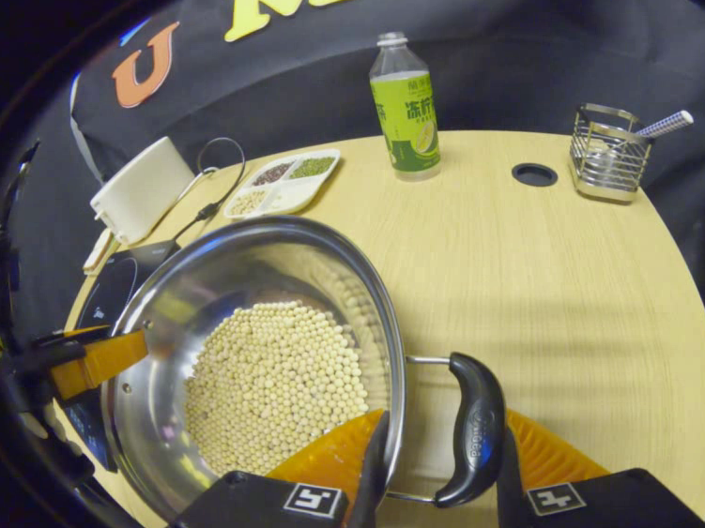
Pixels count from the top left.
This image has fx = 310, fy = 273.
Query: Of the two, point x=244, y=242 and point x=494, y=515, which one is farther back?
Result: point x=244, y=242
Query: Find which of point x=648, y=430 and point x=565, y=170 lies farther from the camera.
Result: point x=565, y=170
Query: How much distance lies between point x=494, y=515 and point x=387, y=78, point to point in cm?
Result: 42
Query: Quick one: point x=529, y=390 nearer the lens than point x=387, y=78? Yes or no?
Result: yes
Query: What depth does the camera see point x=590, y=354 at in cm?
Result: 15
